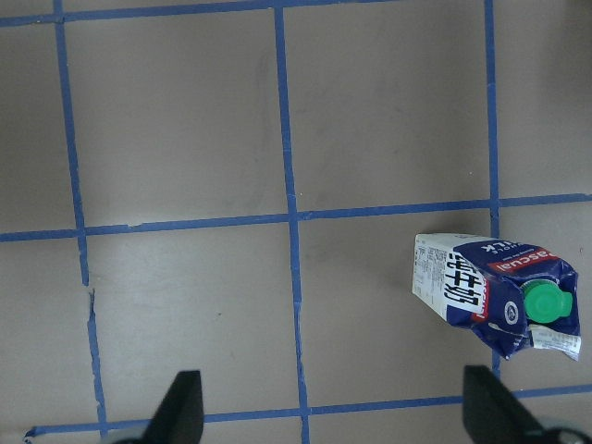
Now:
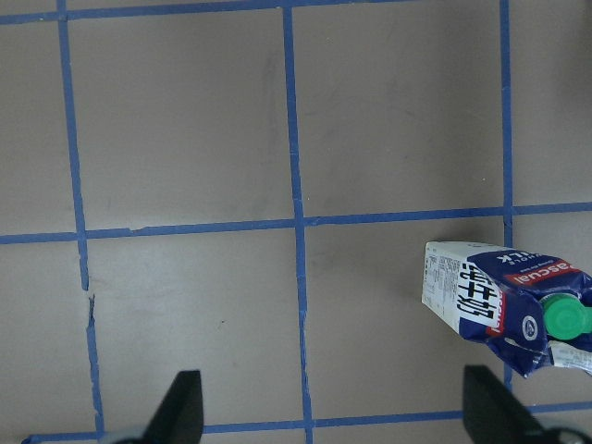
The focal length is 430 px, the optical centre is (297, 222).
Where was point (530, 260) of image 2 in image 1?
[512, 249]
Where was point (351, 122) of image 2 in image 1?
[341, 119]
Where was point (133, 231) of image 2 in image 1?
[132, 227]
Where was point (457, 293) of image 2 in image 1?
[444, 282]
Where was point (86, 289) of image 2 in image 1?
[86, 284]
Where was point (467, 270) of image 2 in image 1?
[453, 260]
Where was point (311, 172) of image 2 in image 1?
[303, 168]
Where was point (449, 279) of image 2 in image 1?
[436, 269]
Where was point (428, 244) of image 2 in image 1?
[418, 236]
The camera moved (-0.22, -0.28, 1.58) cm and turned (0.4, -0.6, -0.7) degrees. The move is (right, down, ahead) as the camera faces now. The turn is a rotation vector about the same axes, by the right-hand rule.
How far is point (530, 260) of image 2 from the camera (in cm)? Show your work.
Match in image 1: (512, 249)
Lens distortion: small
With the camera's turn undone = (512, 249) rotated by (-0.4, 0.6, 0.7) degrees = (517, 255)
Disparity in x = 517 - 530 = -13 px
Pixels from centre = 517 - 297 = 220 px
Depth = (focal length * move right - pixels from centre * move ahead) / disparity = (430 * (-0.22) - 220 * 1.58) / (-13) = (-94.6 - 347.6) / (-13) = -442.2 / (-13) = 34.0 cm
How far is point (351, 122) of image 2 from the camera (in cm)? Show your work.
Match in image 1: (341, 119)
Lens distortion: small
With the camera's turn undone = (341, 119) rotated by (-0.4, 0.6, 0.7) degrees = (347, 123)
Disparity in x = 347 - 351 = -4 px, too small to triangulate
Estimated depth ≈ 47.4 cm
